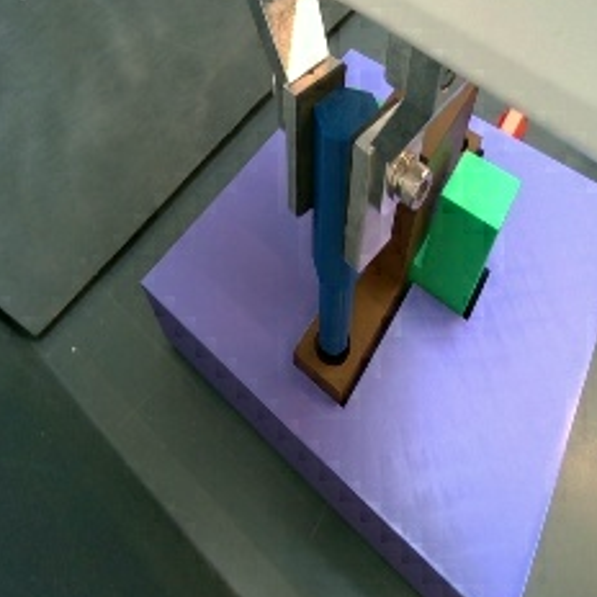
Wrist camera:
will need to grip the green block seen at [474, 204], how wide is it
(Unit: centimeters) Roughly 3.0 cm.
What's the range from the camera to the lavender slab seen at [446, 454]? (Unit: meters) The lavender slab seen at [446, 454] sits about 0.197 m away.
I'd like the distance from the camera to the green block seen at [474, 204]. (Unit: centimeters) Somewhere near 19.2 cm.
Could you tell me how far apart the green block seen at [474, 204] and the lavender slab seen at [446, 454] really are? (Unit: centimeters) My estimate is 9.2 cm.
